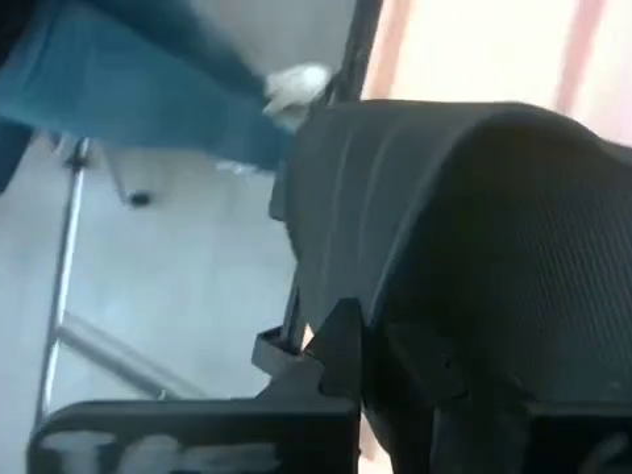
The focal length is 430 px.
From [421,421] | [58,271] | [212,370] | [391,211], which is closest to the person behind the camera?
[421,421]

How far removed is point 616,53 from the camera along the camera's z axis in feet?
0.806

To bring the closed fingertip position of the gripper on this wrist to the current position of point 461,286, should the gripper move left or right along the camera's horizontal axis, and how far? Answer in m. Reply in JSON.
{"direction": "right", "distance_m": 0.033}

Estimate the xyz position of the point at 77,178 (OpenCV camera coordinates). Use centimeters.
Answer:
(-88.9, -21.8, 161.1)

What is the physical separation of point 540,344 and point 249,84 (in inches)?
40.11

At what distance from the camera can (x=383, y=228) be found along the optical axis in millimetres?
107

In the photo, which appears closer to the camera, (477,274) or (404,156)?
(404,156)

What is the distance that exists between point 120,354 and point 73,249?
0.439m

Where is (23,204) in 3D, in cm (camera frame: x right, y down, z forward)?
(-121.3, -13.3, 179.3)

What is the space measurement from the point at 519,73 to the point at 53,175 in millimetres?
1843

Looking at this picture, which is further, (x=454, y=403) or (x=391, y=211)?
(x=391, y=211)

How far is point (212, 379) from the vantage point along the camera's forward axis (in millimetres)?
1272

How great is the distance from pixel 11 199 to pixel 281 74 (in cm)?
144.6

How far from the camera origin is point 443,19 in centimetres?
29.1

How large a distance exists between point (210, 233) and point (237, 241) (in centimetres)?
10.4

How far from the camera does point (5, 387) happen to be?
1908mm

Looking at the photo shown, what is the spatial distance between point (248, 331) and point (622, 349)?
1.148 metres

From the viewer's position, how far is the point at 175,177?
1.330 meters

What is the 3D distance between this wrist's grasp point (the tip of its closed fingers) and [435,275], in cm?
3.7

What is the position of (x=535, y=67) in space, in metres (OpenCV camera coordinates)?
(0.138, -0.107, 0.266)

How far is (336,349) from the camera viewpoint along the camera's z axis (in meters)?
0.075

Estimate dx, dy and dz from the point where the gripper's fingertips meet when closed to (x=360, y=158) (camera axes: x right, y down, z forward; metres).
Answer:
(0.001, -0.044, 0.028)

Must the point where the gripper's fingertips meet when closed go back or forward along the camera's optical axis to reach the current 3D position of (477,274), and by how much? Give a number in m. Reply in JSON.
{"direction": "forward", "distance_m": 0.025}

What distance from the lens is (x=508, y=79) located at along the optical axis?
27.3 cm

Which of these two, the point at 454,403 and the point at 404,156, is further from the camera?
the point at 404,156

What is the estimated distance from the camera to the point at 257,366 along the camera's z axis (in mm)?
361

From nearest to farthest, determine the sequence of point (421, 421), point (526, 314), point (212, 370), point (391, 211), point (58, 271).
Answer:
point (421, 421) → point (391, 211) → point (526, 314) → point (212, 370) → point (58, 271)
